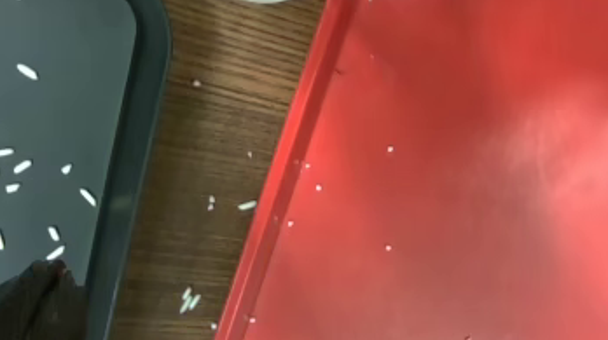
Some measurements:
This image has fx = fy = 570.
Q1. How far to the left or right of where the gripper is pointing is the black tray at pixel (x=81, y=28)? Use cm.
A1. Left: 8.7 centimeters.

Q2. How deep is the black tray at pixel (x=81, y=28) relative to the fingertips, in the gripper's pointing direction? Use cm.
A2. Roughly 9.9 centimeters.

